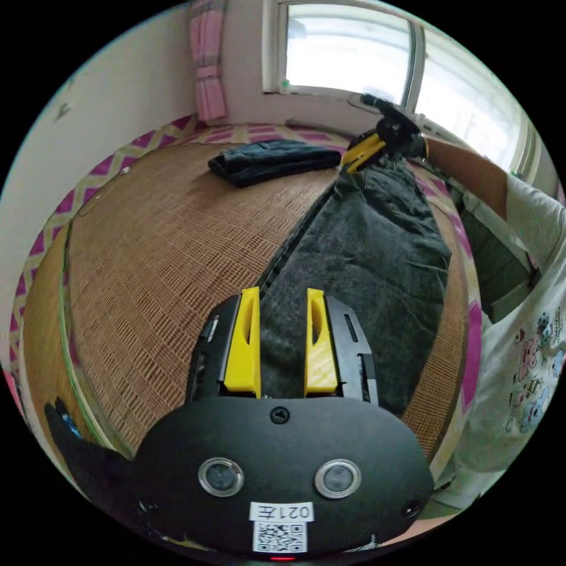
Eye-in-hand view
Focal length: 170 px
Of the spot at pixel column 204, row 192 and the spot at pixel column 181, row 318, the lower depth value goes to the spot at pixel column 181, row 318.
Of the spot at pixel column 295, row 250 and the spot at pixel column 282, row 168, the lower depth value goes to the spot at pixel column 295, row 250.
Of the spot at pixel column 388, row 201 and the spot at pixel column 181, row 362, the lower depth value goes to the spot at pixel column 181, row 362.
